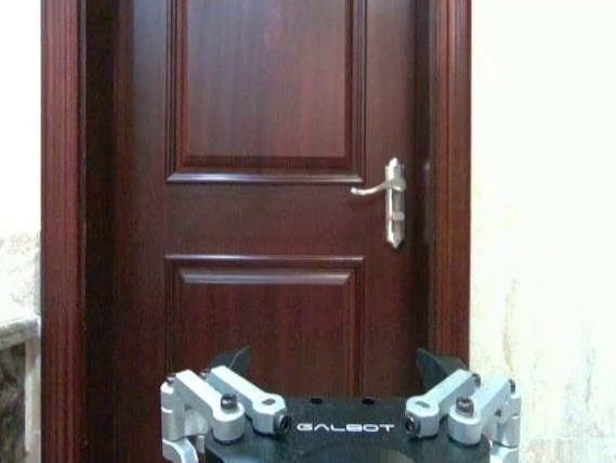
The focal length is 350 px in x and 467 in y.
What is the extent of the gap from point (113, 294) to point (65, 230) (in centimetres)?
15.6

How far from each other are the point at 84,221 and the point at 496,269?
0.834 metres

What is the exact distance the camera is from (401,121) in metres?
0.815

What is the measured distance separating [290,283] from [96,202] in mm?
434

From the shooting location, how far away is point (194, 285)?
0.820 meters

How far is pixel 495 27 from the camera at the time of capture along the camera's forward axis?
2.332ft

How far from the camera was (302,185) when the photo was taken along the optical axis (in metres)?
0.817

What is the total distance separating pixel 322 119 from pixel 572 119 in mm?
517

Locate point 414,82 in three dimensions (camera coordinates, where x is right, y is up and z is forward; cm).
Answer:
(24.7, 25.7, 81.4)

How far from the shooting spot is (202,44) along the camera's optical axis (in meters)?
0.828

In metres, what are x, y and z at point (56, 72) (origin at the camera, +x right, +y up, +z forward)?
(-0.492, 0.234, 0.710)

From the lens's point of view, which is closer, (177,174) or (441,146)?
(441,146)

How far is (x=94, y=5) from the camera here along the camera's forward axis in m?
0.753

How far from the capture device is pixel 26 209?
723 mm

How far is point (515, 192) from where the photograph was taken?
27.68 inches

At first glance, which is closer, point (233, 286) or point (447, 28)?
point (447, 28)

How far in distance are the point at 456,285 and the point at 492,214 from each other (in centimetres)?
13.4

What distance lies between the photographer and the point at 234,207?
32.23 inches

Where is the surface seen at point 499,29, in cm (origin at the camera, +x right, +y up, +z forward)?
(39.0, 30.7, 71.0)

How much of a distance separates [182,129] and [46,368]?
456 mm

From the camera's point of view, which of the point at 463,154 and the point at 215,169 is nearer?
the point at 463,154
